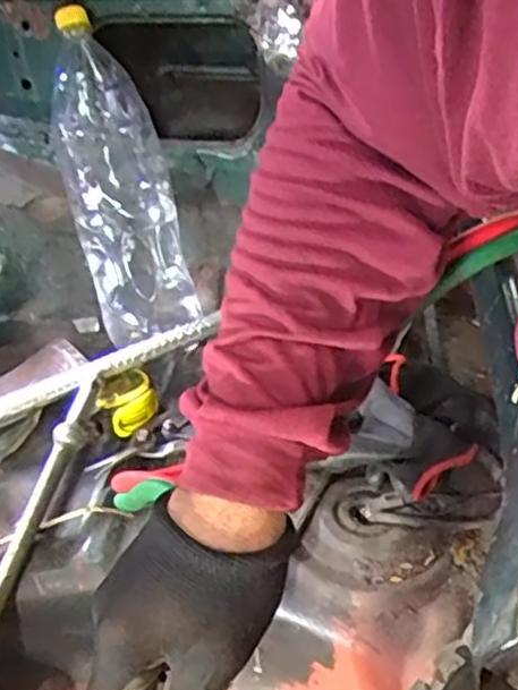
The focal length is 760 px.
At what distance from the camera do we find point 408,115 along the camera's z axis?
0.360m

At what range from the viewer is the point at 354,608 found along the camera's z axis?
0.556 meters

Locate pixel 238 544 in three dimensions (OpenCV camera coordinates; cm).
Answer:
(-1.0, 9.4, 35.3)

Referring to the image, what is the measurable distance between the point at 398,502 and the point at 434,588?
76 millimetres

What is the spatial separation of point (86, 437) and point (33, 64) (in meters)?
0.400

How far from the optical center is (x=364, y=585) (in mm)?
571

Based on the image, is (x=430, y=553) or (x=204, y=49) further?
(x=204, y=49)

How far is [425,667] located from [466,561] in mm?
100

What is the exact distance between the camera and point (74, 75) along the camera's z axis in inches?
28.25

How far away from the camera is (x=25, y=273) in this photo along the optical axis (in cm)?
78.4

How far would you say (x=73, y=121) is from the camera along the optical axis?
709mm

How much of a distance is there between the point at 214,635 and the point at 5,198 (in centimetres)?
57.0

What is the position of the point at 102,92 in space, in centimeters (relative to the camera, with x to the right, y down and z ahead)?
(-15.0, -24.2, 73.7)

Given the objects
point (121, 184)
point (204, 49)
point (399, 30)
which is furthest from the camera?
point (204, 49)

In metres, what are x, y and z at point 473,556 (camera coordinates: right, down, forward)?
(0.167, 0.166, 0.588)

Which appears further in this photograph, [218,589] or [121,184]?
[121,184]

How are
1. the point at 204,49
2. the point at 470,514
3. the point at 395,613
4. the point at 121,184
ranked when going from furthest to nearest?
the point at 204,49 > the point at 121,184 > the point at 470,514 > the point at 395,613

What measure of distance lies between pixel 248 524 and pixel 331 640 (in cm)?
23.9

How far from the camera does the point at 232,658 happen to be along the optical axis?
354mm

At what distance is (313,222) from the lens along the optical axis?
39.0 centimetres

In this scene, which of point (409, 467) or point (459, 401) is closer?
point (409, 467)

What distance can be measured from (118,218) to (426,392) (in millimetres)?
327

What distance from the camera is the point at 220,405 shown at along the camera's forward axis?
1.188 feet
